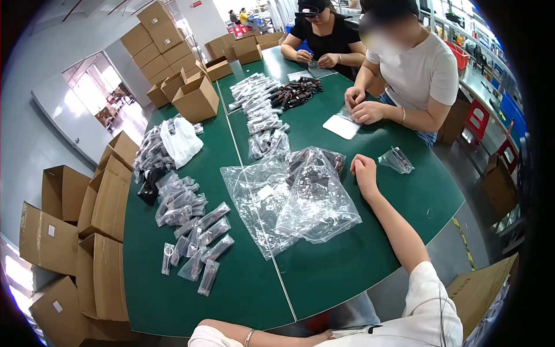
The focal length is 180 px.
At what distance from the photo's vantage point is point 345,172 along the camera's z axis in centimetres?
44.6

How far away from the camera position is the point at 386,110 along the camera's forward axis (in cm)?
43.5

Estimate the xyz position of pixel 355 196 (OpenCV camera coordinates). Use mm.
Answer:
(234, 46, 392)

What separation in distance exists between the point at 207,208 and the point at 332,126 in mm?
474

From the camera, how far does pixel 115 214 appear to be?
1.065m

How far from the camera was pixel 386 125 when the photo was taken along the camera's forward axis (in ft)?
1.568

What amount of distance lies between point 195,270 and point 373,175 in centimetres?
50.6

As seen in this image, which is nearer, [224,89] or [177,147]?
[177,147]

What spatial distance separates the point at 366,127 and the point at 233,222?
1.678 feet

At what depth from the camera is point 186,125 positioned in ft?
2.141

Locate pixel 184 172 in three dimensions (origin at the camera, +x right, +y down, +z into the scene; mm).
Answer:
(-289, -21, 635)

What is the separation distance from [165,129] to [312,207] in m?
0.617

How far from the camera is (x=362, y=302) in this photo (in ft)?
1.146

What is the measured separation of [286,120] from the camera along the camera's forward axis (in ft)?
2.050

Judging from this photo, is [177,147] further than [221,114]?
No

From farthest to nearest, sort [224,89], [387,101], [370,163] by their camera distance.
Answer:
1. [224,89]
2. [387,101]
3. [370,163]

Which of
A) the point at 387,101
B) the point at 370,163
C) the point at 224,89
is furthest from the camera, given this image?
the point at 224,89

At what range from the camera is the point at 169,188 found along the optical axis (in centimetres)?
54.7

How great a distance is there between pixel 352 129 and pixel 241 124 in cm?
41.6

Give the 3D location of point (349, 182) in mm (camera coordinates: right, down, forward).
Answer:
(228, 12, 416)

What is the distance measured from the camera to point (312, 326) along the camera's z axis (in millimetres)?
420

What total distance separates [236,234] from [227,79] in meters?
1.021
